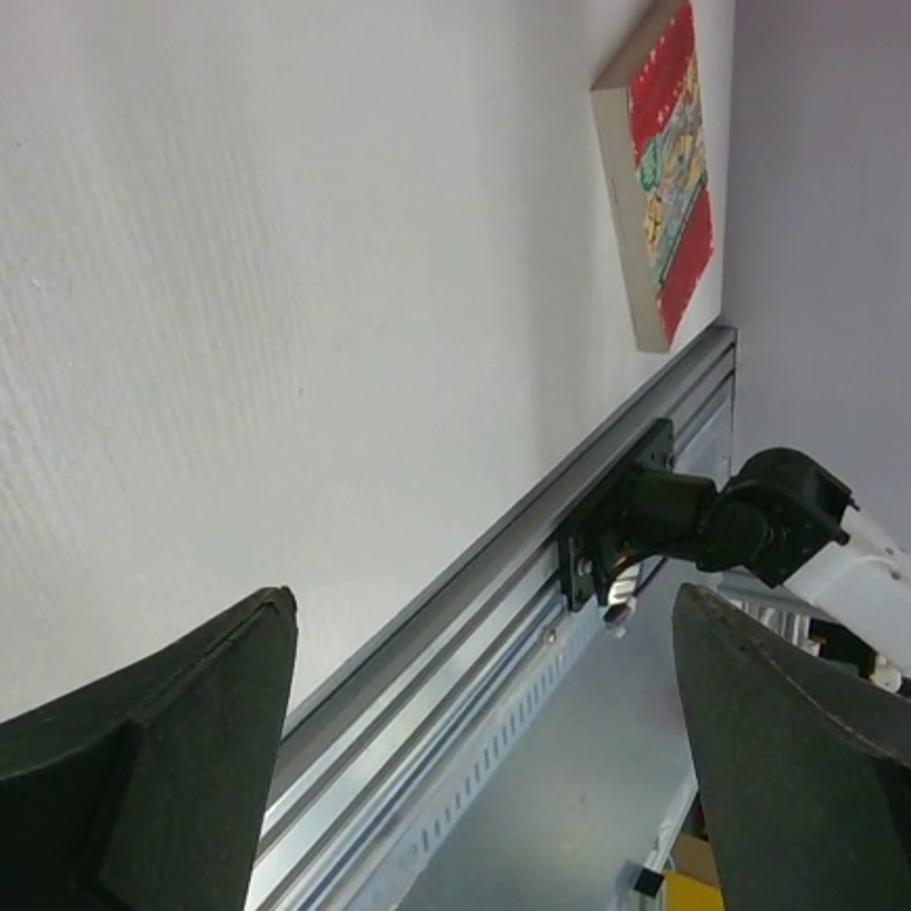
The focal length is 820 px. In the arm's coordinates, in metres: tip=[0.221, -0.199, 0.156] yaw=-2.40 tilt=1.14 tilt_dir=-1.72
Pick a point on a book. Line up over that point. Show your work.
Book: at (644, 95)
Going straight down, the gripper lands at: (31, 504)
Offset right in the image ≈ 0.383 m
Offset up in the image ≈ 0.163 m
Image right, in the arm's axes = (cos(yaw), sin(yaw)) = (cos(-2.40), sin(-2.40)) = (-0.737, -0.675)
Image up, in the arm's axes = (-sin(yaw), cos(yaw)) = (0.675, -0.737)
Move = offset right × image right + offset up × image up = 0.383 × (-0.737, -0.675) + 0.163 × (0.675, -0.737) = (-0.172, -0.379) m
Goal = tip + move = (0.221, -0.199) + (-0.172, -0.379) = (0.049, -0.578) m
Distance to move = √((-0.172)² + (-0.379)²) = 0.416 m
Lined up before the move (within 0.02 m)? 0.416 ≥ 0.02, so no
